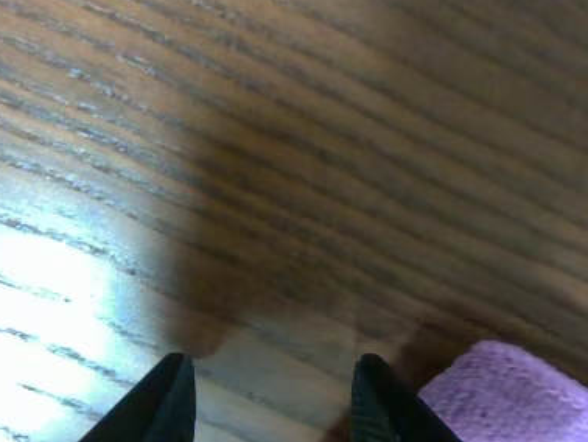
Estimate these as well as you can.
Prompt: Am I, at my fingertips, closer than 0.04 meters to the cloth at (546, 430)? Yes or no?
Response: No.

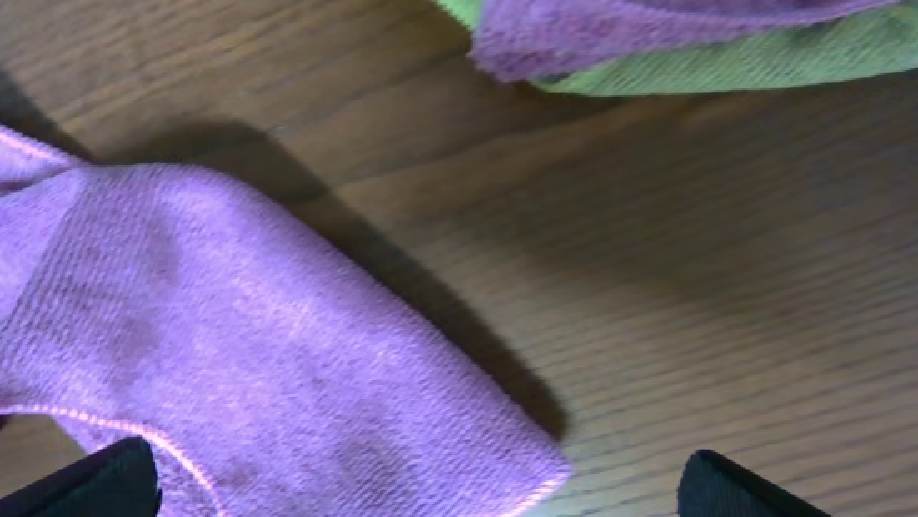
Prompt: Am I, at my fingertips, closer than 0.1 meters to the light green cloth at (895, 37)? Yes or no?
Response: No.

